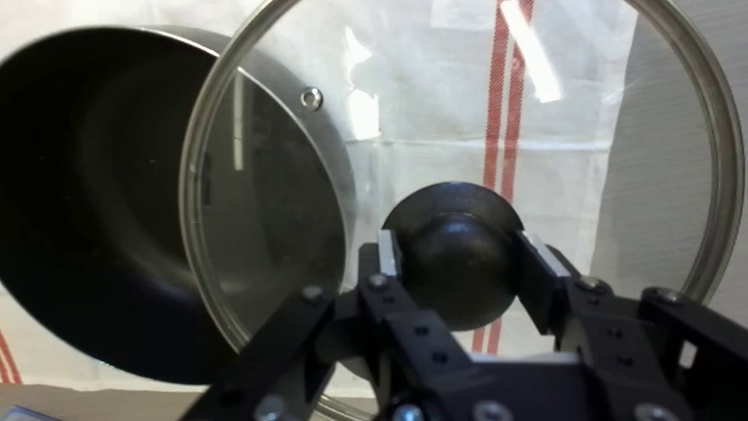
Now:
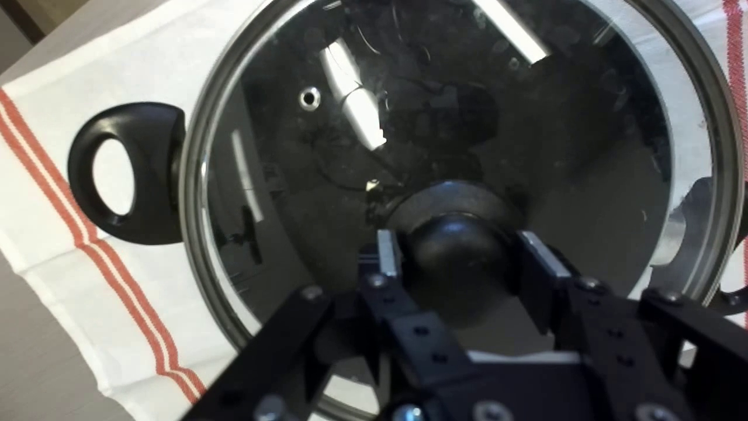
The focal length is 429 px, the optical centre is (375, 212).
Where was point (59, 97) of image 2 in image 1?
out of view
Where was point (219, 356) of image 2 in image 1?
[0, 291]
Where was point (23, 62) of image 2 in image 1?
out of view
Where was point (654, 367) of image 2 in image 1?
on the gripper
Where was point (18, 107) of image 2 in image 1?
out of view
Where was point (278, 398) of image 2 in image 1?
on the gripper
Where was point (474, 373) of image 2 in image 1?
on the gripper
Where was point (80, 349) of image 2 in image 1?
out of view
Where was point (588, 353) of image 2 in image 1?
on the gripper
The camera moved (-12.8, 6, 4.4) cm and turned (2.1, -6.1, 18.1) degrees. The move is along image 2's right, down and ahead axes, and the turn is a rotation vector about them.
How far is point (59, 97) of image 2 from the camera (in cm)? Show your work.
Match in image 1: out of view, so can't triangulate
Depth by eye ≈ 31.6 cm
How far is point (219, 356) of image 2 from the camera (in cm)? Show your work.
Match in image 1: (0, 291)
Lens distortion: small
With the camera's turn undone = (0, 291) rotated by (-2.1, 6.1, -18.1) degrees = (111, 399)
Shift in x = 111 - 219 = -108 px
Pixels from centre = 111 - 375 = -264 px
Depth = (focal length · move right - pixels from centre · move ahead) / shift = (429 · (-12.8) - (-264) · 4.4) / (-108) = (-5491.2 - (-1161.6)) / (-108) = -4329.6 / (-108) = 40.1 cm
